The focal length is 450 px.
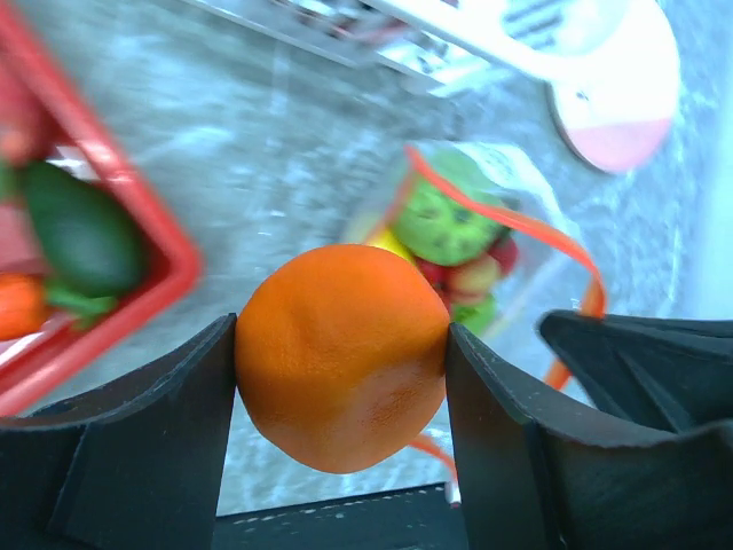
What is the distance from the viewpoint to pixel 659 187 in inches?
22.62

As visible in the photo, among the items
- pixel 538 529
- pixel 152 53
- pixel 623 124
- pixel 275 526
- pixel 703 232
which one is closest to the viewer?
pixel 538 529

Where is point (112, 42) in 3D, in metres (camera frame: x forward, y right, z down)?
(0.302, -0.172, -0.160)

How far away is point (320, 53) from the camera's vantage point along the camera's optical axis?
0.34 m

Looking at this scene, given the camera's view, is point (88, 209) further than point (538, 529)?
Yes

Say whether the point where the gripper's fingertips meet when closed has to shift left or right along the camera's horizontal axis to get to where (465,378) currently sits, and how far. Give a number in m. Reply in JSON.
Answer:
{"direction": "right", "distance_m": 0.032}

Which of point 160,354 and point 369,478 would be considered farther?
point 369,478

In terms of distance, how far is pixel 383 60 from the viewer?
0.33m

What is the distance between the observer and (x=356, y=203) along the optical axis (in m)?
0.39

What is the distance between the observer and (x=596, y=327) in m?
0.20

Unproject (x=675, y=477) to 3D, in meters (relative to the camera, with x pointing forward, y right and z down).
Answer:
(0.043, 0.030, 0.019)

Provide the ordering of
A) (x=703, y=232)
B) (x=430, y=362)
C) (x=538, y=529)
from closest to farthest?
(x=538, y=529) < (x=430, y=362) < (x=703, y=232)

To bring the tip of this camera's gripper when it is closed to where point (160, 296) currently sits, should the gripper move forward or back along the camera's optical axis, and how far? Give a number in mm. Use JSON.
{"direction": "forward", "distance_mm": 112}

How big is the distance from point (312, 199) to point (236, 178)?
6.3 cm

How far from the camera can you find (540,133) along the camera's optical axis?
476mm

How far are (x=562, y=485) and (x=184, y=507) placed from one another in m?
0.08

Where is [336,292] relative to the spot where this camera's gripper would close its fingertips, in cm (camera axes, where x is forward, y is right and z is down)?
(-2.2, -0.2, -1.3)

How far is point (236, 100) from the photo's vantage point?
1.117 feet

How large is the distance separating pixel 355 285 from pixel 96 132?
19.5 cm

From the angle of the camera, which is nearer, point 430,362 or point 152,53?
point 430,362

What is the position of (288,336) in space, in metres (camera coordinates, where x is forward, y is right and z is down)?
(0.125, -0.021, 0.016)

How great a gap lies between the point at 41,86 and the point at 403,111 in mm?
272

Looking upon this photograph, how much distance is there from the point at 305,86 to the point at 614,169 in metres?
0.38

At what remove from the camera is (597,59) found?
27.5 cm

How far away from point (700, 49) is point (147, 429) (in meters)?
0.77

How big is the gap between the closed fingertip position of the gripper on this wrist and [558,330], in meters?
0.12

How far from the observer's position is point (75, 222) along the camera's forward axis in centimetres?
25.5
